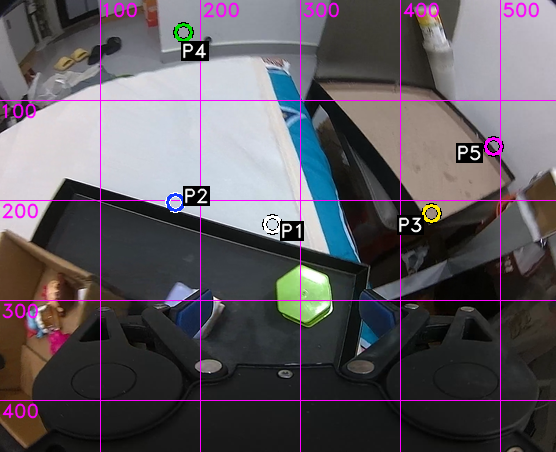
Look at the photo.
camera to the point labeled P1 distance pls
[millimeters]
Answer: 310 millimeters
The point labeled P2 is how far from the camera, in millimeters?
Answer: 305 millimeters
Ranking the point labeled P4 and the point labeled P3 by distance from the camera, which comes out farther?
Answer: the point labeled P4
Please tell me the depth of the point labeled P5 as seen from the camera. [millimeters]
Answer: 483 millimeters
